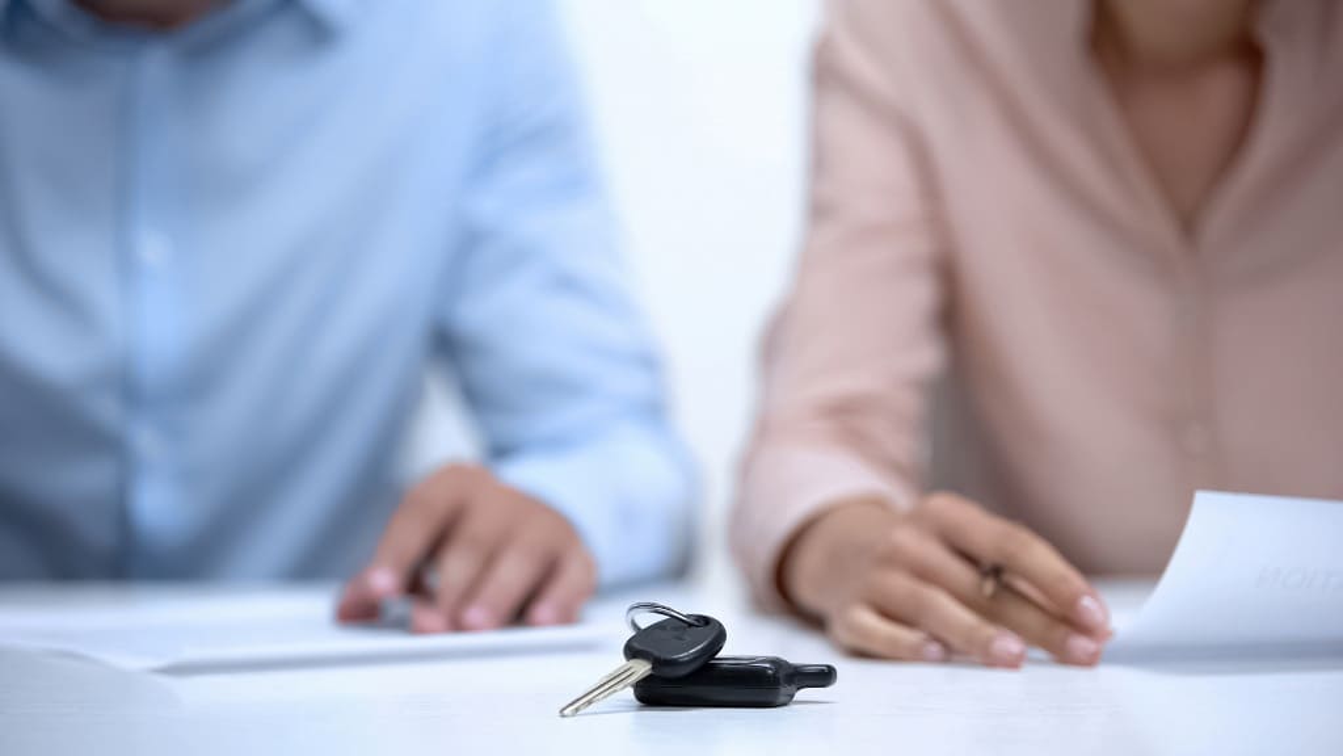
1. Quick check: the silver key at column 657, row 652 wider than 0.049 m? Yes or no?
No.
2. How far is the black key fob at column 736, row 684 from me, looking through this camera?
27.2 in.
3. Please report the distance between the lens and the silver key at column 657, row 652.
27.1 in.
